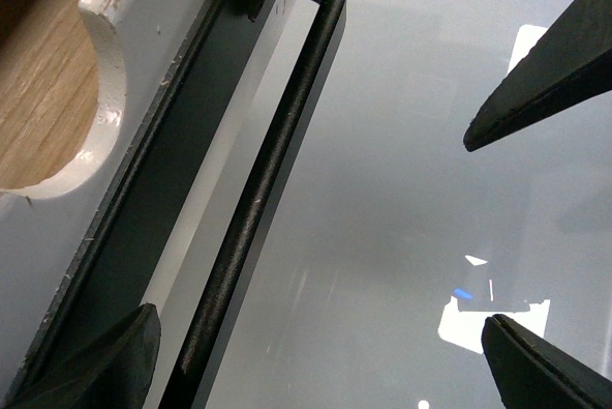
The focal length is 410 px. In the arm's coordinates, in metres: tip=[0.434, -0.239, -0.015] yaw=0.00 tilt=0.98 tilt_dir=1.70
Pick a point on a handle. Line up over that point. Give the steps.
Handle: pixel (250, 221)
Going straight down, the gripper lands at: (341, 386)
Offset right in the image ≈ -0.013 m
Offset up in the image ≈ 0.020 m
Image right, in the arm's axes = (cos(yaw), sin(yaw)) = (cos(0.00), sin(0.00)) = (1.000, 0.000)
Image up, in the arm's axes = (-sin(yaw), cos(yaw)) = (0.000, 1.000)
Move = offset right × image right + offset up × image up = -0.013 × (1.000, 0.000) + 0.020 × (0.000, 1.000) = (-0.013, 0.020) m
Goal = tip + move = (0.434, -0.239) + (-0.013, 0.020) = (0.421, -0.219) m
Distance to move = √((-0.013)² + 0.020²) = 0.024 m
Lined up before moving (within 0.02 m)? 0.024 ≥ 0.02, so no
